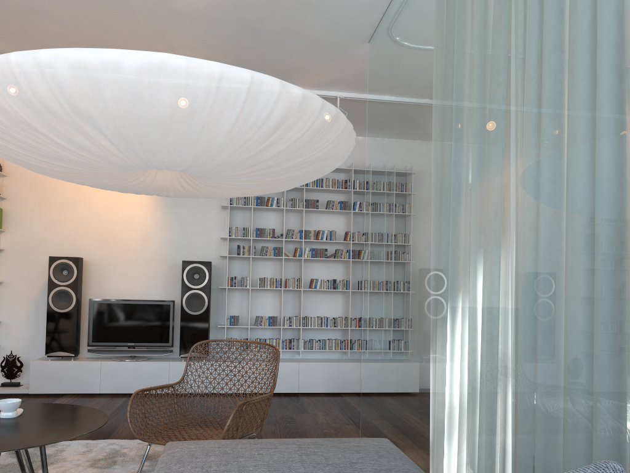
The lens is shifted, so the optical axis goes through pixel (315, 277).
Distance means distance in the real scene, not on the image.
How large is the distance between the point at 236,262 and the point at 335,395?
174 centimetres

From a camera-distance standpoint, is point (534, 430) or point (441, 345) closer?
point (534, 430)

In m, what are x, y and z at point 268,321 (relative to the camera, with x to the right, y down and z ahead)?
(-0.48, 0.46, 5.64)

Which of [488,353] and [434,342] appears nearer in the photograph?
[488,353]

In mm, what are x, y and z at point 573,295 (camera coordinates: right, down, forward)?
(682, 47, 1439)

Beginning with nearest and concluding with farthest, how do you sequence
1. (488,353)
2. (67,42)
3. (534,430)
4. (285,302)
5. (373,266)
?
(534,430)
(488,353)
(373,266)
(67,42)
(285,302)

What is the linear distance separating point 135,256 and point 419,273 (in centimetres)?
386

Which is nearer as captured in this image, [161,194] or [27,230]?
[161,194]

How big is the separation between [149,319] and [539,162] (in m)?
4.58

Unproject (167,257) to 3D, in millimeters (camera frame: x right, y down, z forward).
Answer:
(-1553, -207, 5711)

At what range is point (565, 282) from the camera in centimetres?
147

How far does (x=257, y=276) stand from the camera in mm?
5846

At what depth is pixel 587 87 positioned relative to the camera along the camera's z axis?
1405 mm

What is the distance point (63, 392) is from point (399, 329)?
12.3 feet

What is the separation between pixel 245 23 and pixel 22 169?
127 inches

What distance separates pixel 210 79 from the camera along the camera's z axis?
4.82 ft

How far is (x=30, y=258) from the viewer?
18.1 feet

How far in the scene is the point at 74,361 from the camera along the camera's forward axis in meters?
5.22

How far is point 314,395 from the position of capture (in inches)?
217

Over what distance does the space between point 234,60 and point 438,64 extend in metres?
2.17

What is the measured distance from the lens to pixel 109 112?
4.95 feet

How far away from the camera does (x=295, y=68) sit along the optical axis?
426 cm

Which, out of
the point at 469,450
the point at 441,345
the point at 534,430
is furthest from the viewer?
the point at 441,345
